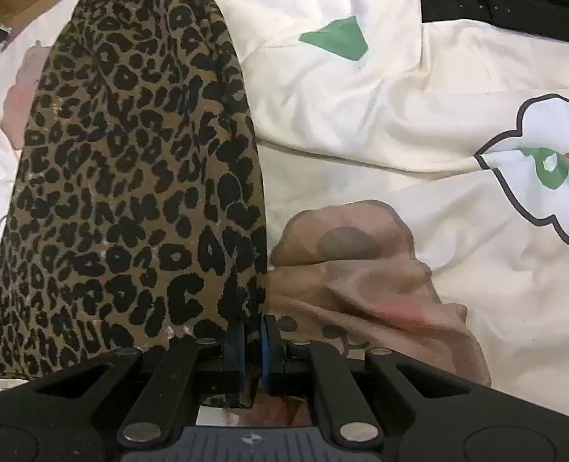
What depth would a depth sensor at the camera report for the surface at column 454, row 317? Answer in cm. roughly 16.6 centimeters
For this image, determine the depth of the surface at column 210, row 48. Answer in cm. roughly 24.2 centimeters
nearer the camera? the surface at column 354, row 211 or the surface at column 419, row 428 the surface at column 419, row 428
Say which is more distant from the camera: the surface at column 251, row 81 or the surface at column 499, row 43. the surface at column 251, row 81
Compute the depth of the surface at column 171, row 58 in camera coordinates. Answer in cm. roughly 26.1 centimeters
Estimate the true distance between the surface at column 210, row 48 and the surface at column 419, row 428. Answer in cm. roughly 26.1 centimeters
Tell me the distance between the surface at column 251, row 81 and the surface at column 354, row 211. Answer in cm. roughly 13.2 centimeters
